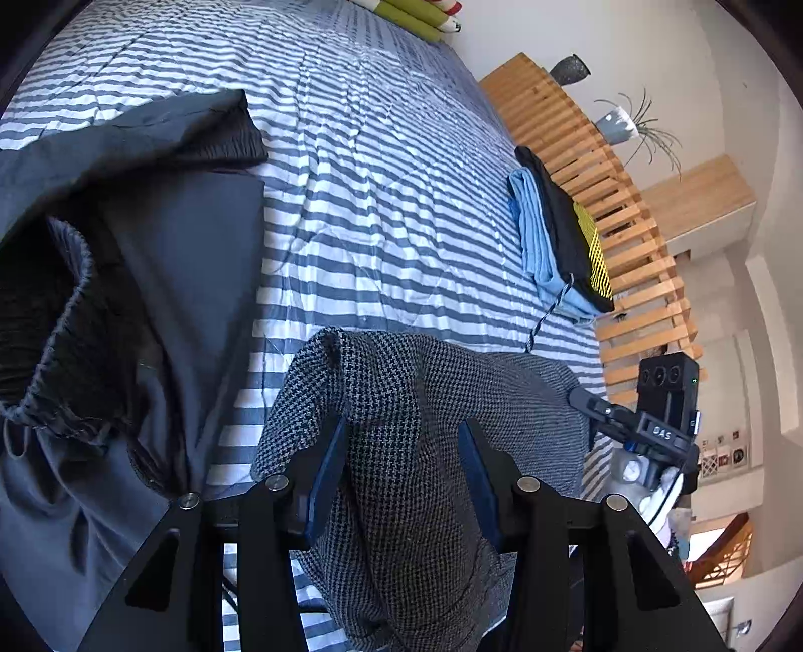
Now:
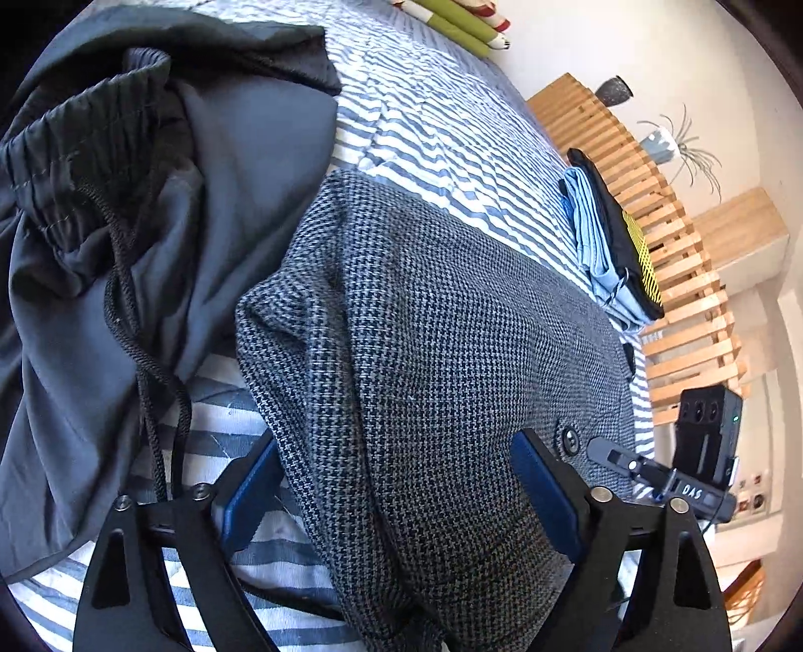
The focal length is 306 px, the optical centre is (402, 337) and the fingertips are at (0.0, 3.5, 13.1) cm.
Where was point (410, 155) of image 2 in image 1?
[340, 218]
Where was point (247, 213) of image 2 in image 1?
[203, 362]
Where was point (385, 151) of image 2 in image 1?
[315, 221]
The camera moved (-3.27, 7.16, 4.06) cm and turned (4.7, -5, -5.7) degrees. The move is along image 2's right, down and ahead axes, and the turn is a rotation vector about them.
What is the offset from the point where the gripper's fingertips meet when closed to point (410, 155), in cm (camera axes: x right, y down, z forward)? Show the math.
In image 1: (340, 218)
Lens distortion: too large to triangulate
Depth ~ 25.8 cm
Right of the camera ~ 0.7 cm
Down from the camera ~ -17.5 cm
Offset = (right, down, depth) - fingertips = (0.7, -17.5, 25.8) - (0.0, 3.5, 13.1) = (0.7, -21.0, 12.7) cm
If I closed now, would that point be between the fingertips? no
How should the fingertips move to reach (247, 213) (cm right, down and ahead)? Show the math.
In image 1: (203, 362)
Lens distortion: too large to triangulate
Depth ~ 11.2 cm
Right of the camera ~ -6.7 cm
Down from the camera ~ -5.3 cm
Offset = (right, down, depth) - fingertips = (-6.7, -5.3, 11.2) - (0.0, 3.5, 13.1) = (-6.7, -8.8, -1.9) cm
If I closed now, would that point be between the fingertips? no
